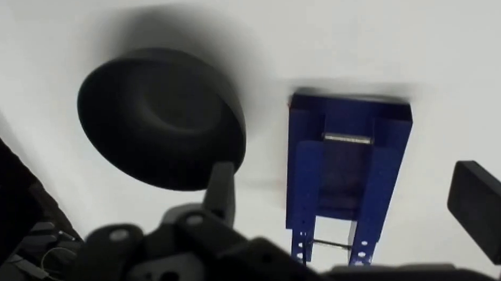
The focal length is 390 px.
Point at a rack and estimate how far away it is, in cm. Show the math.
Position in the image: (307, 175)
Edge pixels: (287, 174), (396, 179)
Span in the image = sqrt((396 - 287)**2 + (179 - 174)**2) = 109 px
Real span ~ 11.9 cm
Distance = focal length * real span / span in the image = 390 * 11.9 / 109 = 42.6 cm
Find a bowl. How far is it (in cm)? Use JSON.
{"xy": [173, 106], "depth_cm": 44.8}
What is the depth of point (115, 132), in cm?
42.8
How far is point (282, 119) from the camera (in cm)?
44.0
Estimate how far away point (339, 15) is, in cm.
36.0
